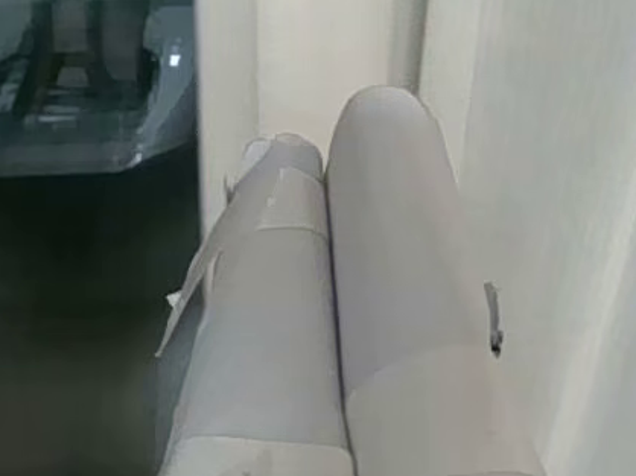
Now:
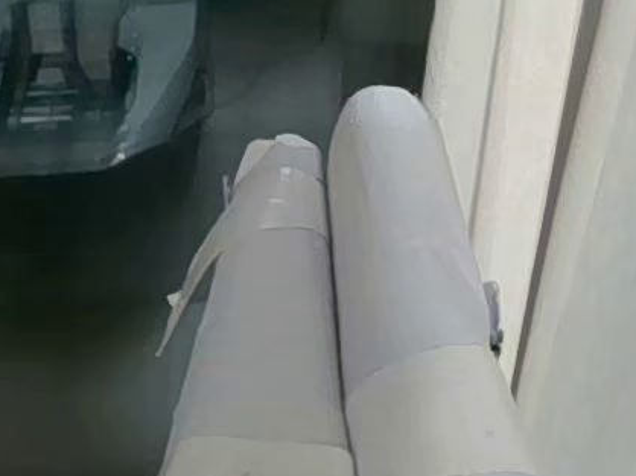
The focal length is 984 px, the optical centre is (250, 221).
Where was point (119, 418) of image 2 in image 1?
[53, 430]
